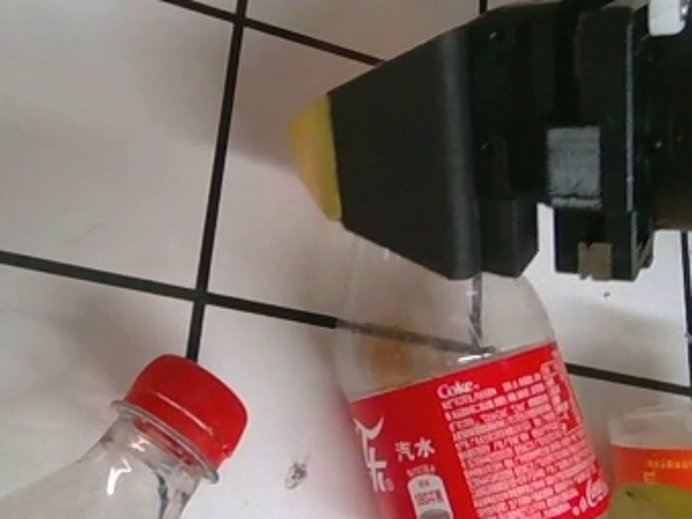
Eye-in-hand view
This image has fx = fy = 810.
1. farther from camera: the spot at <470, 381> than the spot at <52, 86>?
nope
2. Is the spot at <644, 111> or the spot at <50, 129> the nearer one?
the spot at <644, 111>
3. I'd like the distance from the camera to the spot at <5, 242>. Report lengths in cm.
22.4 centimeters
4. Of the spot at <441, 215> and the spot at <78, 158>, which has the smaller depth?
the spot at <441, 215>
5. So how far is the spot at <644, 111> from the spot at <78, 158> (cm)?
15.8 centimeters
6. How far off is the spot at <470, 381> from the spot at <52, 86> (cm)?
15.2 centimeters
